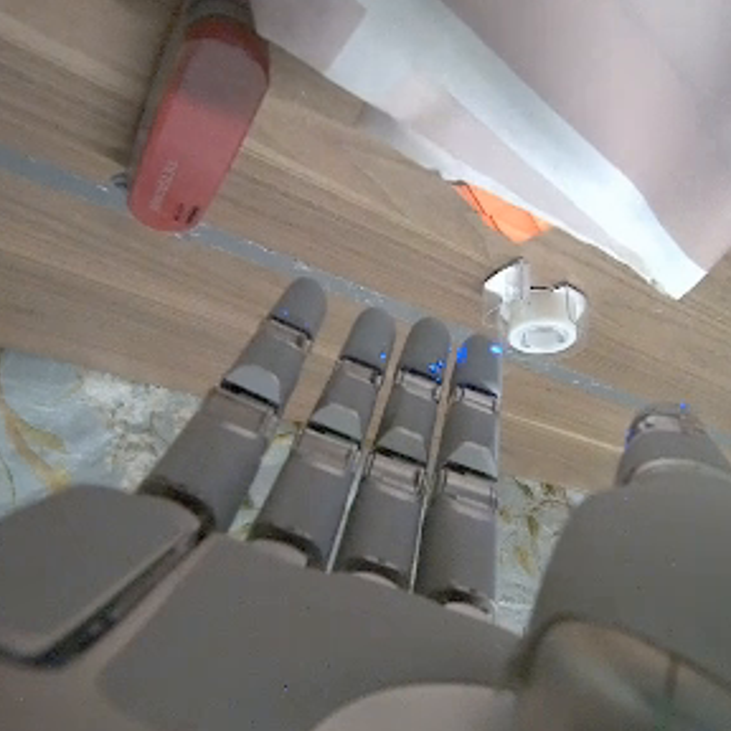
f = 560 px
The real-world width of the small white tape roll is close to 4 cm.
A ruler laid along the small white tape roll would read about 6 cm.
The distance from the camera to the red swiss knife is 19 cm.
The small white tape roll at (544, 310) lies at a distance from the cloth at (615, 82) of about 18 cm.
